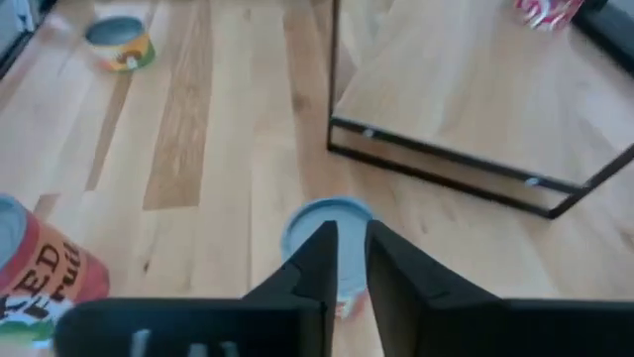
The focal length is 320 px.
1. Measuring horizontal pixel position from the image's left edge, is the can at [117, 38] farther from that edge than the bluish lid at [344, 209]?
no
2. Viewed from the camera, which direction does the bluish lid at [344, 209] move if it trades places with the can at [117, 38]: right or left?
left
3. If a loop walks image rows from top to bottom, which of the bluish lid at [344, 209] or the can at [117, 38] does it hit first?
the can
